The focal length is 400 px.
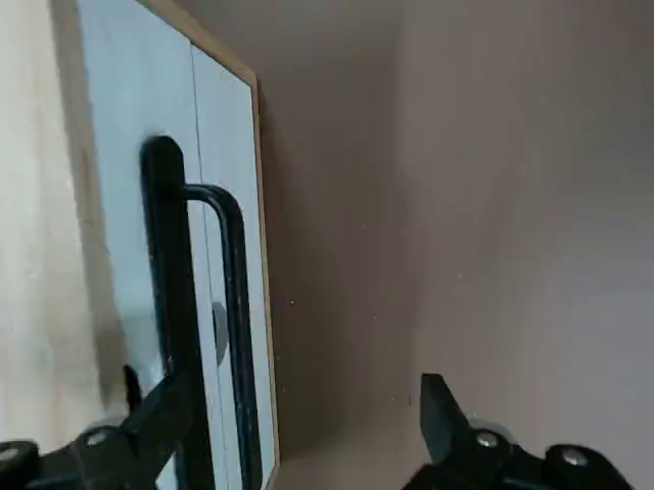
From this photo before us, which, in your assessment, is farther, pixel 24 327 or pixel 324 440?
pixel 324 440

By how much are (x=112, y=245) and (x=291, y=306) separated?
214 millimetres

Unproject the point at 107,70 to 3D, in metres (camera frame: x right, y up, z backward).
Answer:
(-0.076, 0.062, -0.135)

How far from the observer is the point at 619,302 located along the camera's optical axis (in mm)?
304

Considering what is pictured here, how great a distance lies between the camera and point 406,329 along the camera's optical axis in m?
0.33

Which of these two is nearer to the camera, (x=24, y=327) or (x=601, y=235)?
(x=24, y=327)

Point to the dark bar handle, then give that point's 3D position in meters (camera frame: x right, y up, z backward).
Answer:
(169, 296), at (-0.064, -0.018, -0.159)

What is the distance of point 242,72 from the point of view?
27.7 cm

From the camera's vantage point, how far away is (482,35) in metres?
0.28

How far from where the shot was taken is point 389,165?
30.8 cm

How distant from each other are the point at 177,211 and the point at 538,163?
259 millimetres

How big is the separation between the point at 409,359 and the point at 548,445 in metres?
0.14

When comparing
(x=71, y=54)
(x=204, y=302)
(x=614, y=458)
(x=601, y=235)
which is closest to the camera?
(x=71, y=54)

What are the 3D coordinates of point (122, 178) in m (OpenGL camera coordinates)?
(-0.074, 0.026, -0.141)

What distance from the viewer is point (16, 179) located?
0.409 feet

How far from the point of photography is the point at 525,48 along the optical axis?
28.1 cm

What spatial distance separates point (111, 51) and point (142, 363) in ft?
0.37

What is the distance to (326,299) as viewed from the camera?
1.095 feet
